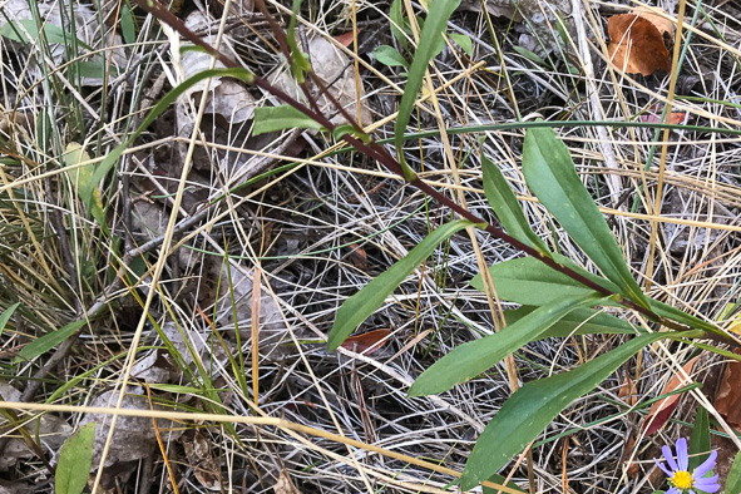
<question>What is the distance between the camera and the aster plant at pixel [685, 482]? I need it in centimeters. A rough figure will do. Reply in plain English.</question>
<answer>The estimated depth of the aster plant at pixel [685, 482] from the camera is 29 centimeters.</answer>
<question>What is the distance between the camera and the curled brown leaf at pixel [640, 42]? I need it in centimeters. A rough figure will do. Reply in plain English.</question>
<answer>The estimated depth of the curled brown leaf at pixel [640, 42] from the camera is 39 centimeters.</answer>
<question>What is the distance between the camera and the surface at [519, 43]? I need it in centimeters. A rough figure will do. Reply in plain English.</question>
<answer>The estimated depth of the surface at [519, 43] from the camera is 40 centimeters.</answer>
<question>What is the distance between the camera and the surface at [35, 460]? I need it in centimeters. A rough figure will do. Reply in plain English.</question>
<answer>The estimated depth of the surface at [35, 460] from the camera is 34 centimeters.</answer>
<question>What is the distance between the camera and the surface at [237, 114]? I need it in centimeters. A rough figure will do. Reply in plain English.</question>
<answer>The estimated depth of the surface at [237, 114] from the camera is 39 centimeters.</answer>
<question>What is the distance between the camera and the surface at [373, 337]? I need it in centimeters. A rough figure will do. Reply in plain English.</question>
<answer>The estimated depth of the surface at [373, 337] from the camera is 36 centimeters.</answer>
